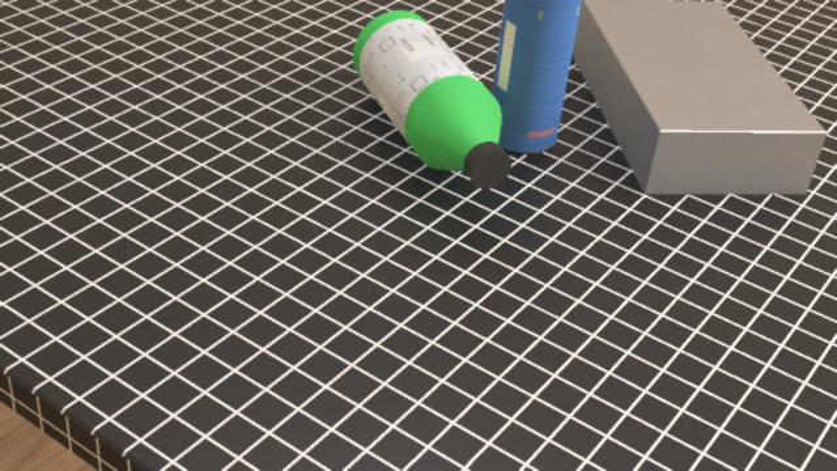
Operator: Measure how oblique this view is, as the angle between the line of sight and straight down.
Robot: about 55 deg
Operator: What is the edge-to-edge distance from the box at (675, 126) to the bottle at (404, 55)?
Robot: about 10 centimeters
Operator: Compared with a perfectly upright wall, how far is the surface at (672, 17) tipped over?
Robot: about 90 deg
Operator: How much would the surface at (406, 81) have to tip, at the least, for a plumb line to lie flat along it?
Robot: about 39 deg
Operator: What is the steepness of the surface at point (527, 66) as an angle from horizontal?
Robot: about 90 deg
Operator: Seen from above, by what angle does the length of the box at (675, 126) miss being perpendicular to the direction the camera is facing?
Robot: about 82 deg
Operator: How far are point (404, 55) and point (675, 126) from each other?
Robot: about 20 centimeters
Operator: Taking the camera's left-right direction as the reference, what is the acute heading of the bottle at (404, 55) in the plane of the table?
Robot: about 67 deg
